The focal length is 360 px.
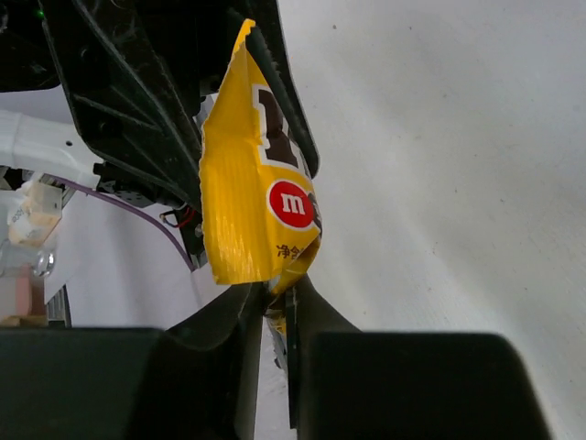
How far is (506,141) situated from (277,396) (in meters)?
0.330

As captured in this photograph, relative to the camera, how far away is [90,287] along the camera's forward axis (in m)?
0.723

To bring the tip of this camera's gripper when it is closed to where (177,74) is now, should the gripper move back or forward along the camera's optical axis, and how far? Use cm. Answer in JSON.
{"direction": "forward", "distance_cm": 2.3}

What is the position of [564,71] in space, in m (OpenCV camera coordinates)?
(0.214, -0.122, 0.280)

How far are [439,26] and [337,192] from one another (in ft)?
0.639

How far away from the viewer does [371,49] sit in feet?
1.319

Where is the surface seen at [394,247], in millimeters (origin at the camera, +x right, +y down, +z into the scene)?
(95, 21, 339)

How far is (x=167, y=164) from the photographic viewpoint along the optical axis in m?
0.137

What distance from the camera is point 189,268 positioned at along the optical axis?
52.9 cm

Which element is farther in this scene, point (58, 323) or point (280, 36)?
point (58, 323)

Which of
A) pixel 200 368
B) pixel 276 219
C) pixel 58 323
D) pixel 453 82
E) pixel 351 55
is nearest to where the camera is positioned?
pixel 200 368

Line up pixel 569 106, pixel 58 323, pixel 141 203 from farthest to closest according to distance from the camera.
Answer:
pixel 58 323
pixel 141 203
pixel 569 106

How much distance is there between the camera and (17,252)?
85.2 cm

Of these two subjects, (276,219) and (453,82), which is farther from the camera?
(453,82)

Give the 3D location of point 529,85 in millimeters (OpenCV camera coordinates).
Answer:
(196, -116, 294)

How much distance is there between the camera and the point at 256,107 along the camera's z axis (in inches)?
4.37

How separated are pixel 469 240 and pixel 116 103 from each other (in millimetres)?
275

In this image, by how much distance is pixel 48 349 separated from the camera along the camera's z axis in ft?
0.107

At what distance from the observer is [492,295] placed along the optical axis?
28.0cm

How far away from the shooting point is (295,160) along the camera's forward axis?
0.379ft

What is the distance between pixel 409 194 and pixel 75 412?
33.8 cm

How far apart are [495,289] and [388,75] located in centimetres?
24.0

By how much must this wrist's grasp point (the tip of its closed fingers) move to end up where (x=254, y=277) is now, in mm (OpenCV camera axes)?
(-5, -2, -48)

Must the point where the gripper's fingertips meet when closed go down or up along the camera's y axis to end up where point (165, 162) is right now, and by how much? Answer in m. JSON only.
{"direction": "up", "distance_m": 0.041}

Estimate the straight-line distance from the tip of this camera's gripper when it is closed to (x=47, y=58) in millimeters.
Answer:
206

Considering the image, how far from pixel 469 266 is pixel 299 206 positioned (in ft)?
0.778

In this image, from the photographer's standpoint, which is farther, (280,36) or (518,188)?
(518,188)
